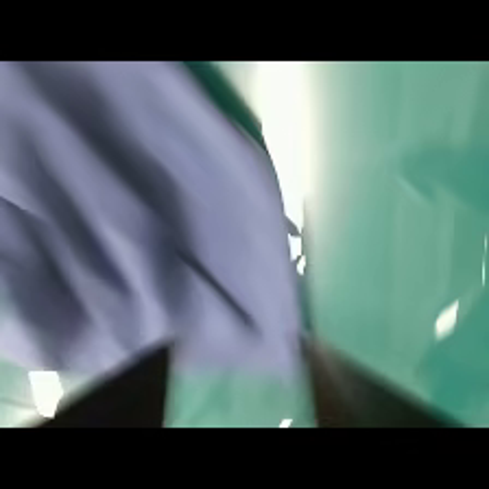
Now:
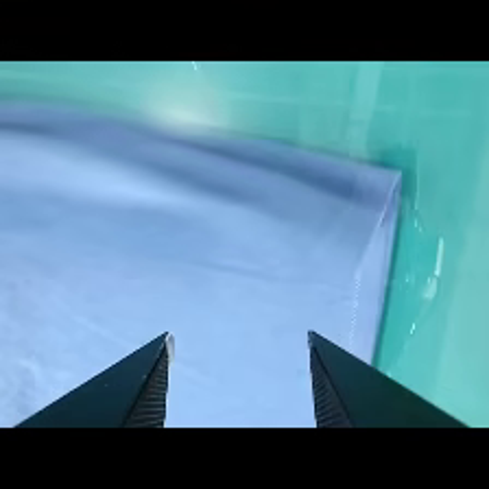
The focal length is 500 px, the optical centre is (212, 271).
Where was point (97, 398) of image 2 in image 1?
on the gripper
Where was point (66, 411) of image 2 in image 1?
on the gripper
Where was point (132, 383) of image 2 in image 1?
on the gripper
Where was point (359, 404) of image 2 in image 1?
on the gripper
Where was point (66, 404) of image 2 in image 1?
on the gripper
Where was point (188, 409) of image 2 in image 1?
out of view
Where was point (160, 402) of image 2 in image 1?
on the gripper
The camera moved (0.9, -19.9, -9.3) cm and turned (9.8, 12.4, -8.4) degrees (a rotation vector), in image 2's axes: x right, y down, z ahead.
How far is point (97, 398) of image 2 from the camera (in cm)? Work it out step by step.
Match in image 1: it moves with the camera, so can't triangulate
Depth ≈ 11.8 cm
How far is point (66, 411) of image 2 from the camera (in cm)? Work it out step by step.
Match in image 1: it moves with the camera, so can't triangulate
Depth ≈ 11.2 cm
